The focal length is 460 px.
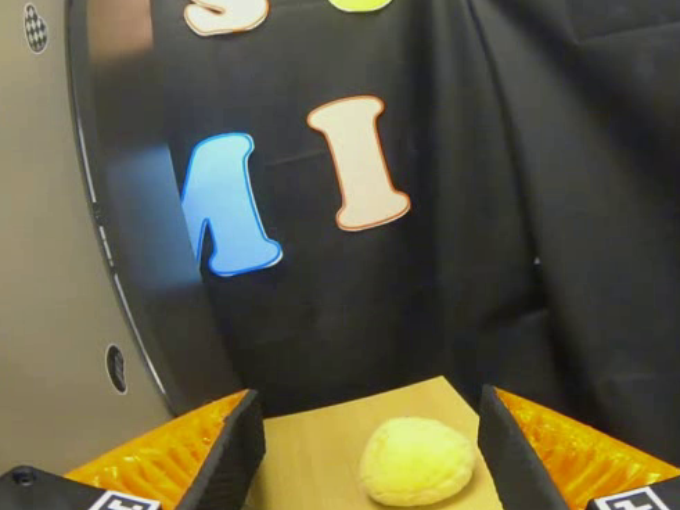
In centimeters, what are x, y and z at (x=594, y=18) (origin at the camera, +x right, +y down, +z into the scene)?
(47.0, -48.7, 60.7)

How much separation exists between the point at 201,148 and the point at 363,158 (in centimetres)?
33.1

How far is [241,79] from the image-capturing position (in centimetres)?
81.9

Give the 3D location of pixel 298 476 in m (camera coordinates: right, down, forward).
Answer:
(-0.078, 0.441, 0.687)

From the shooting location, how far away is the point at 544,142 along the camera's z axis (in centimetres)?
77.7

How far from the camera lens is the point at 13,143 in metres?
0.22

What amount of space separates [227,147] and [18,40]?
620mm

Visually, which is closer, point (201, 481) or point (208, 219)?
point (201, 481)

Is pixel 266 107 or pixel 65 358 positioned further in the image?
pixel 266 107

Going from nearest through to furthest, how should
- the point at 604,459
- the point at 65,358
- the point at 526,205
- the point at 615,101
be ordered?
the point at 604,459
the point at 65,358
the point at 615,101
the point at 526,205

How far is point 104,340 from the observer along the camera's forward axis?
0.31 metres

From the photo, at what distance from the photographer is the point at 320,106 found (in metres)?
0.87

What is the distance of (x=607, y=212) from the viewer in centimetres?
71.4

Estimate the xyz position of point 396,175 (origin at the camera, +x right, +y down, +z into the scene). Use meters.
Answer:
(0.120, -0.190, 0.912)

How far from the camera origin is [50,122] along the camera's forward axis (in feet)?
0.87

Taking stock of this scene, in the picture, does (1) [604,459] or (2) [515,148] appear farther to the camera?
(2) [515,148]

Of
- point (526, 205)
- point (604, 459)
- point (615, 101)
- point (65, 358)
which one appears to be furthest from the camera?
point (526, 205)

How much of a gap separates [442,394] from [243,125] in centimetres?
72.4

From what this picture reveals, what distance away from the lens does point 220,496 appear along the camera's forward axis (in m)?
0.10

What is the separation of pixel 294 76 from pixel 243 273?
471 millimetres

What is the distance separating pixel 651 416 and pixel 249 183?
977 millimetres

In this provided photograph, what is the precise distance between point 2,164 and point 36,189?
42 millimetres

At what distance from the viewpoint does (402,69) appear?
0.89 meters
